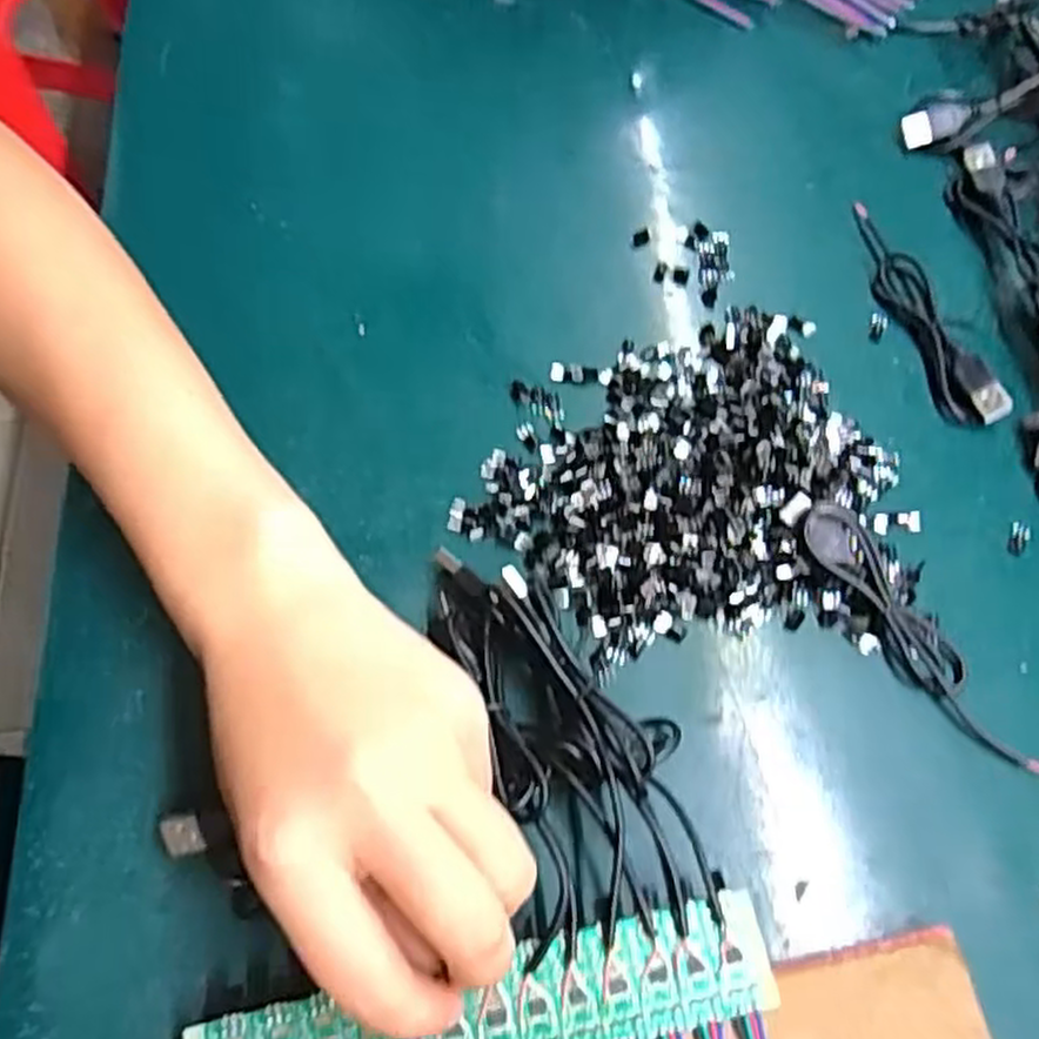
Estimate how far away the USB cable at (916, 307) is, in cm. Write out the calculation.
Endpoints: (853, 203), (1004, 419)
Actual size ≈ 11.7 cm
Apparent size = sqrt((1004 - 853)^2 + (419 - 203)^2) = 264 px
Focal length ≈ 900 px
Distance = focal length * actual size / apparent size = 900 * 11.7 / 264 = 39.9 cm
